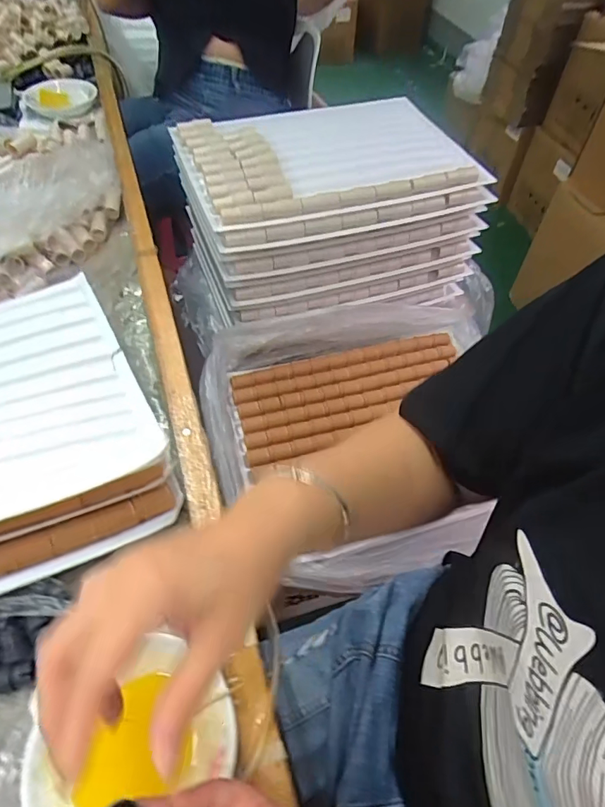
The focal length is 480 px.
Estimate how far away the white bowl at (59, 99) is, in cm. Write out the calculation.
Opposite edges: (21, 98), (97, 98)
Physical size ~ 15.0 cm
Size in pixels = 97 - 21 = 76 px
Distance from the camera = focal length * physical size / size in pixels = 480 * 15.0 / 76 = 94.7 cm
